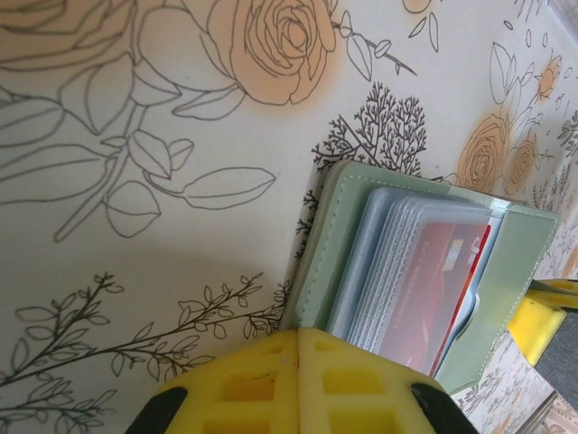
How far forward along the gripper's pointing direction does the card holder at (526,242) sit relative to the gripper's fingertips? ~74 mm.
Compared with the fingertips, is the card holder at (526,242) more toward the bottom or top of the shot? Top.
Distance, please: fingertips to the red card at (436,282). ~47 mm.
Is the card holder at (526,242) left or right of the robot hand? Right.
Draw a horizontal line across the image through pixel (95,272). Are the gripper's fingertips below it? Yes.
